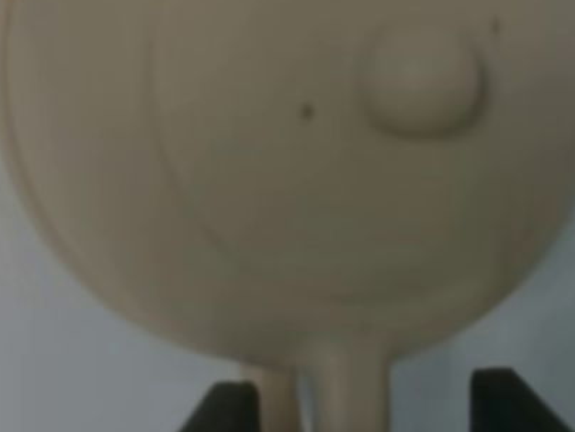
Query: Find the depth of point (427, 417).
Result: It's about 0.193 meters away.
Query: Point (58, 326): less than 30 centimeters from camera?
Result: yep
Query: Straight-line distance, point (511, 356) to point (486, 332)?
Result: I'd say 0.009 meters.
